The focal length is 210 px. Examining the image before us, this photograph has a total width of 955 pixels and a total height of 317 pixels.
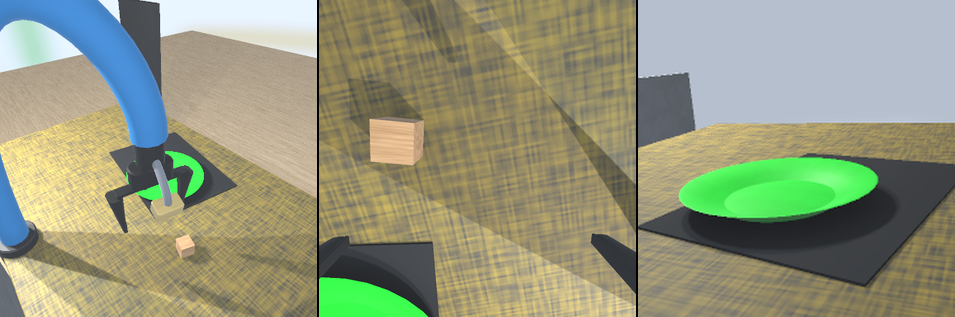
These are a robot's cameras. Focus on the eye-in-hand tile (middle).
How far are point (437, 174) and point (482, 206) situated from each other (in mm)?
51

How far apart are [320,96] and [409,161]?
0.09 m

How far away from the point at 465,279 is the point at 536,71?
20.5cm

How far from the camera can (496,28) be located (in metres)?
0.16

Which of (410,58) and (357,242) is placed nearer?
(410,58)

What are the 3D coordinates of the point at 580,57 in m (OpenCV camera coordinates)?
(0.080, -0.078, 0.166)

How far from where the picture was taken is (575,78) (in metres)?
0.17

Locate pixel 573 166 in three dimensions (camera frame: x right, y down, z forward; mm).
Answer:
(84, 7, 187)

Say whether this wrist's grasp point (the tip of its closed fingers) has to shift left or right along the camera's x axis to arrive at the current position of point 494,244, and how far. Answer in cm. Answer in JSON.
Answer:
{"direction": "right", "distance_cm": 1.9}

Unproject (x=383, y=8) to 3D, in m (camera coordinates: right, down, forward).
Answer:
(-0.069, -0.110, 0.156)

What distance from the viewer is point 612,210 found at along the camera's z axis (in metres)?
0.20

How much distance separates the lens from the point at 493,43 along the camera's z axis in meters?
0.16

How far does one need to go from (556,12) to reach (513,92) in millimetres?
64

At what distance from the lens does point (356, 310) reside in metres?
0.21

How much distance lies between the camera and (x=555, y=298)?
222 mm

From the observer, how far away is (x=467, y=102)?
17.3 centimetres

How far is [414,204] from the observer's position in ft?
0.64

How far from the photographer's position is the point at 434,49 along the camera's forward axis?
16.3 cm

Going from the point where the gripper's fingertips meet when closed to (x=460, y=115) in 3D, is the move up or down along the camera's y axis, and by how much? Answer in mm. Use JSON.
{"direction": "up", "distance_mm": 72}

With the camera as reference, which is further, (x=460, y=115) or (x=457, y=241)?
(x=457, y=241)

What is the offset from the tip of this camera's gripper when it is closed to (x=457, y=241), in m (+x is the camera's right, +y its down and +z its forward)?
(-0.016, 0.042, 0.107)

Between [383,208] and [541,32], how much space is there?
198mm

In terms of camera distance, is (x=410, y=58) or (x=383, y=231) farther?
(x=383, y=231)

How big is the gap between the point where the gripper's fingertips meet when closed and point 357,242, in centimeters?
15.9

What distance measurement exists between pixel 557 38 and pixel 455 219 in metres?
0.17
